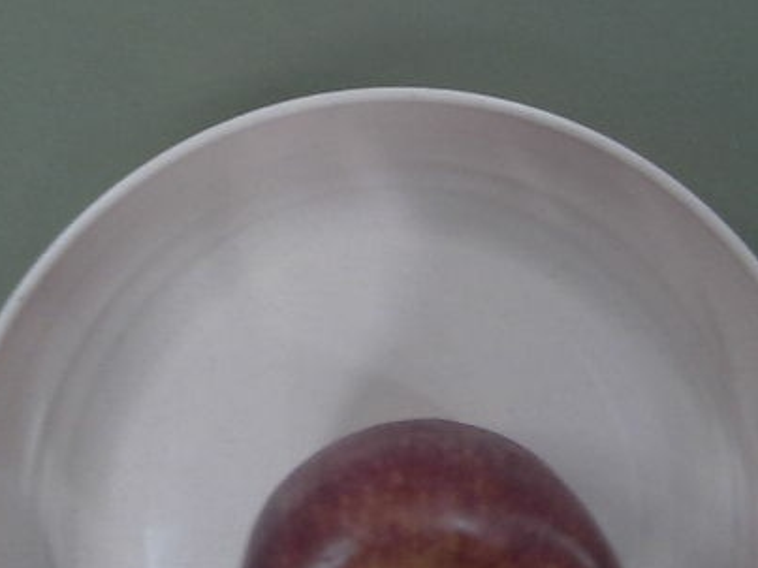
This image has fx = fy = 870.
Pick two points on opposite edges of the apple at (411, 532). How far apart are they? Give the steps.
Real span ~ 6.5 cm
Edges: (252, 532), (600, 532)
Span in the image = 600 - 252 = 348 px
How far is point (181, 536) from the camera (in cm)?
21.2
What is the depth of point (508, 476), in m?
0.158
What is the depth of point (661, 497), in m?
0.208
